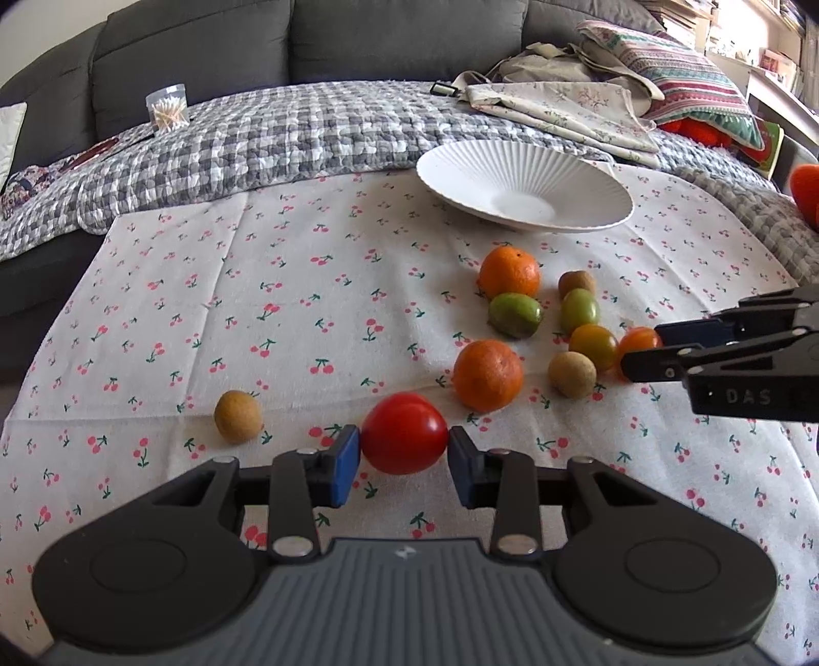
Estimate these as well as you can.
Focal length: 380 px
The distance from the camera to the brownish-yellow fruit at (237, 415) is 17.6 cm.
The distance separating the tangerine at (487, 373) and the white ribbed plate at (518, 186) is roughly 29.3 cm.
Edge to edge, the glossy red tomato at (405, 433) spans 3.5 cm.
